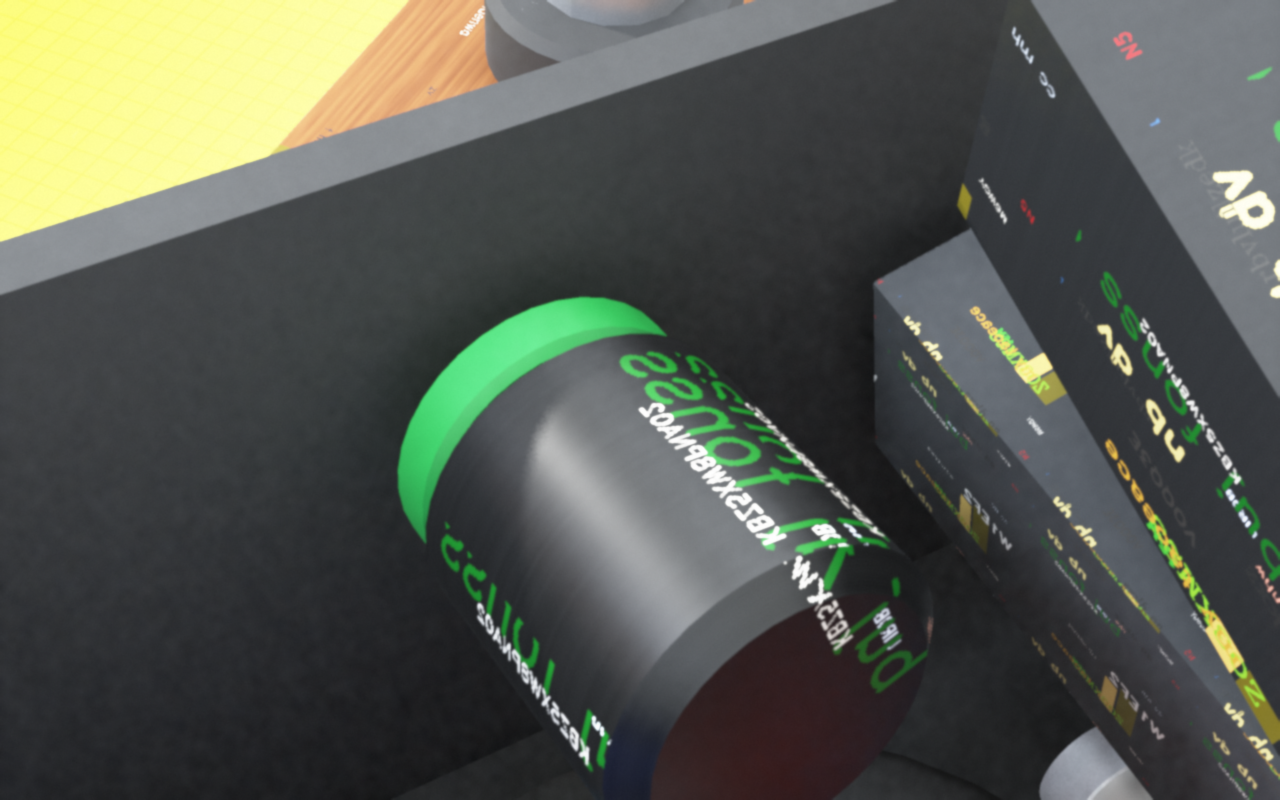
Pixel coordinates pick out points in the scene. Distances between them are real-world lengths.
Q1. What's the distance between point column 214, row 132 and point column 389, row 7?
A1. 28.3 cm

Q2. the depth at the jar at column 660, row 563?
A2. 33.3 cm

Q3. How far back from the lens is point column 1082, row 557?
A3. 40.6 cm

